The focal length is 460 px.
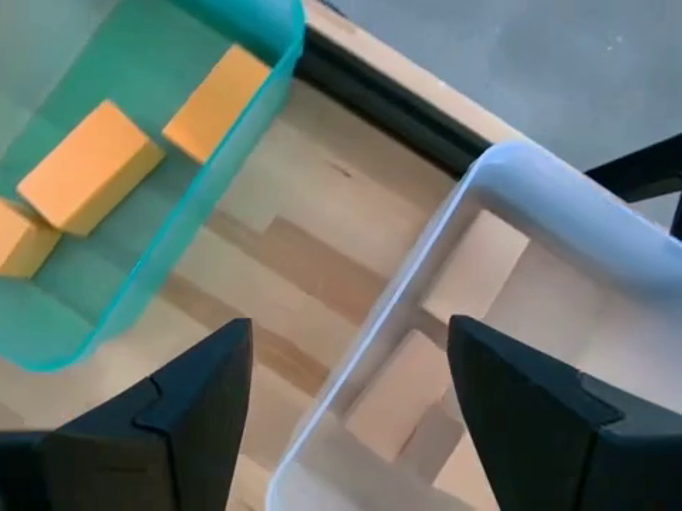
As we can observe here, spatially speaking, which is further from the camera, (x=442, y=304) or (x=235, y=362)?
(x=442, y=304)

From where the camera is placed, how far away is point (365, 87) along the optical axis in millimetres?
246

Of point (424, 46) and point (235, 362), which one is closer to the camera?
point (235, 362)

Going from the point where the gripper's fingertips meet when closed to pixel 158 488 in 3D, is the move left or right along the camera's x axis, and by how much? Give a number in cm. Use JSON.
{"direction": "left", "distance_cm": 2.6}

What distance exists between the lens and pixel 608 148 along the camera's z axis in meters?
1.23

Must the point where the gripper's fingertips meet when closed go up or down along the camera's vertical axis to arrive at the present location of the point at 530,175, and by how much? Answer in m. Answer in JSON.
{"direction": "up", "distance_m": 0.056}

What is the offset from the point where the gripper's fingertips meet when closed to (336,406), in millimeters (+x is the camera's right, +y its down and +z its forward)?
(-7, 62, 137)

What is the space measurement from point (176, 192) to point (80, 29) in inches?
4.18

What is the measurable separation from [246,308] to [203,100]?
0.11 meters

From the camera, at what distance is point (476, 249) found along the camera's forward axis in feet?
0.80

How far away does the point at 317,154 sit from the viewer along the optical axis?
25.6 centimetres

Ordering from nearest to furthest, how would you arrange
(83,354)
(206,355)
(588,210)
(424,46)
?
(206,355) < (83,354) < (588,210) < (424,46)

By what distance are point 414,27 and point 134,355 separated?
3.954 feet

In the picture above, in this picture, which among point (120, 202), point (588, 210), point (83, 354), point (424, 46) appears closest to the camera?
point (83, 354)

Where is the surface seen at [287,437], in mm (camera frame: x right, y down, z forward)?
(-28, 96, 242)

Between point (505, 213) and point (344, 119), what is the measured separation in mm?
103

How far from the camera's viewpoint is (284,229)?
251 mm

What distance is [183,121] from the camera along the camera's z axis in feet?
0.75

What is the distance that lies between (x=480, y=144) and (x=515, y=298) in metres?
0.09

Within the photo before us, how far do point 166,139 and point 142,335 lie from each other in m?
0.11

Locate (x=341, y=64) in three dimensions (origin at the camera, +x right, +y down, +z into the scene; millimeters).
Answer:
(0, -102, 245)

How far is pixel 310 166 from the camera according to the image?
0.26m

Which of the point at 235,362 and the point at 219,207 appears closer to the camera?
the point at 235,362

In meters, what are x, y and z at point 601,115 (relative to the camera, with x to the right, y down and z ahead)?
(0.674, -0.364, 1.232)

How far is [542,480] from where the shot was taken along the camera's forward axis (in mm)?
73

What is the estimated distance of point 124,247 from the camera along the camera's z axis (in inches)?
9.47

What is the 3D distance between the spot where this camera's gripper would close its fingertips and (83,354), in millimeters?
134
